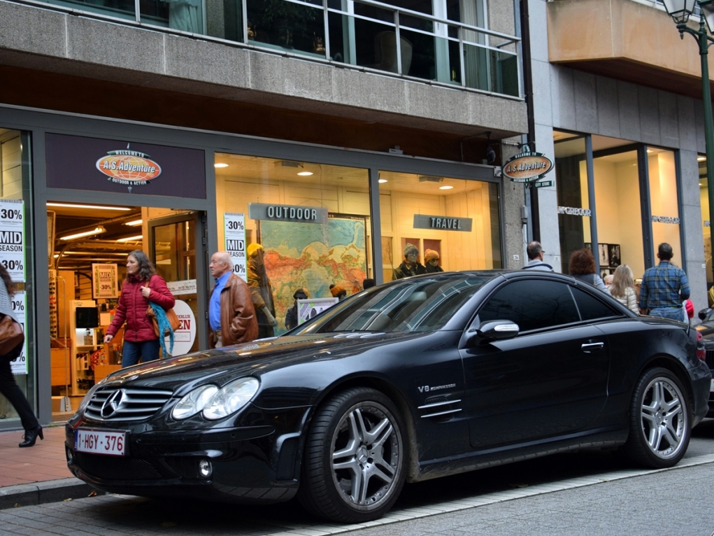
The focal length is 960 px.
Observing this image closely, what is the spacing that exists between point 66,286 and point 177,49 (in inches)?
153

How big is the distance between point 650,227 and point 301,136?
27.4ft

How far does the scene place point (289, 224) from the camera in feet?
43.8

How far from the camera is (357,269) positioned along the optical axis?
14.2 meters

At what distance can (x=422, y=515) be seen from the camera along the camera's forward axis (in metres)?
5.66

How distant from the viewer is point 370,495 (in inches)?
217

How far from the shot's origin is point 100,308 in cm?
1359

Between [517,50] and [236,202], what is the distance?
6099mm

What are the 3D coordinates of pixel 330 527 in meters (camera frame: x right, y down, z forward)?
(-0.15, 1.44, 5.33)

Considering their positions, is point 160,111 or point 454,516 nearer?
point 454,516

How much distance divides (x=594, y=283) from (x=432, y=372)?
18.8 feet

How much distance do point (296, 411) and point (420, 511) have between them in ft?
3.78

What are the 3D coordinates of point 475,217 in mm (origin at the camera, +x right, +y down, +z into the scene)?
(1950, -825, 15843)

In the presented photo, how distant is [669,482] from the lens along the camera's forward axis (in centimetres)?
647

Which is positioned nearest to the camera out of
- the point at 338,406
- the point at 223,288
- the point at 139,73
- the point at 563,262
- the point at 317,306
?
the point at 338,406

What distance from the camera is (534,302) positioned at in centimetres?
677

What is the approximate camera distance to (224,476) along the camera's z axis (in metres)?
5.04

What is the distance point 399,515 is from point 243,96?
25.3ft

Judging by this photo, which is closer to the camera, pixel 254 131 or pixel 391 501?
pixel 391 501

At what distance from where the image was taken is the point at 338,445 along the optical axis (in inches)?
212

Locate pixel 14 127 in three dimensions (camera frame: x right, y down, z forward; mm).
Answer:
(-3767, -1541, 10597)

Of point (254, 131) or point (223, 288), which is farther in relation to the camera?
point (254, 131)

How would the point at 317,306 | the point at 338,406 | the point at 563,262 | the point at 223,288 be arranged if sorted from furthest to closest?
1. the point at 563,262
2. the point at 317,306
3. the point at 223,288
4. the point at 338,406
